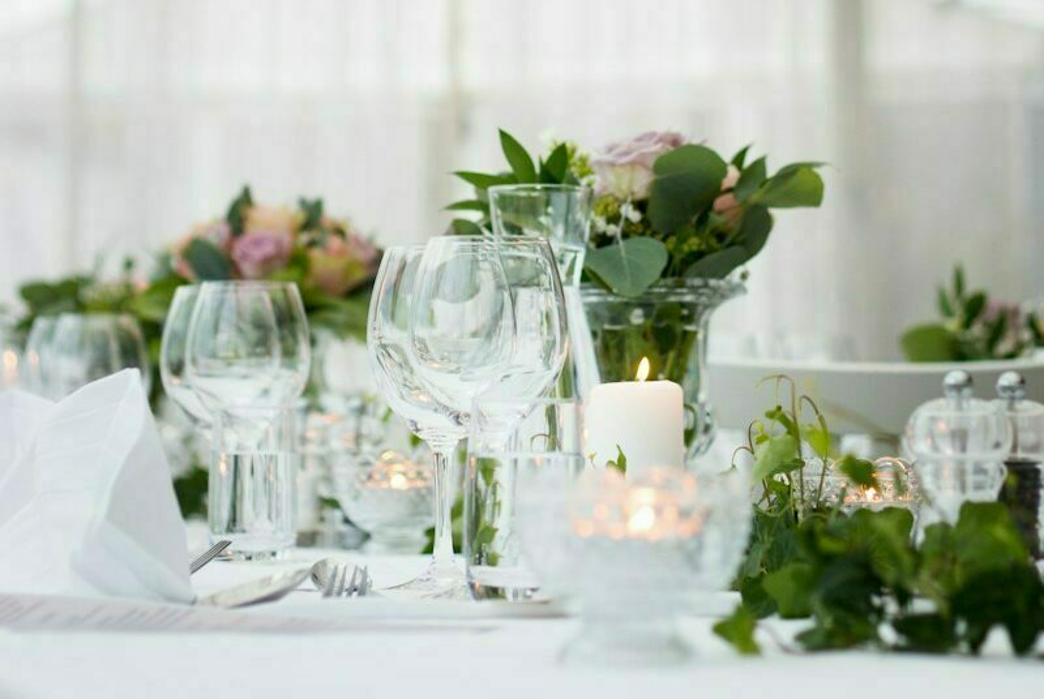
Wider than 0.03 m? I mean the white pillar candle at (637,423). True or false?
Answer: true
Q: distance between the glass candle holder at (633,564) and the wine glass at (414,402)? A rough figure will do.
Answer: approximately 0.4 m
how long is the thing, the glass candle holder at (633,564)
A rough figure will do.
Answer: approximately 0.1 m
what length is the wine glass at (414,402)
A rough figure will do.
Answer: approximately 0.2 m
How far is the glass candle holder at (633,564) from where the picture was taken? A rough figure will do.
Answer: approximately 1.1 m
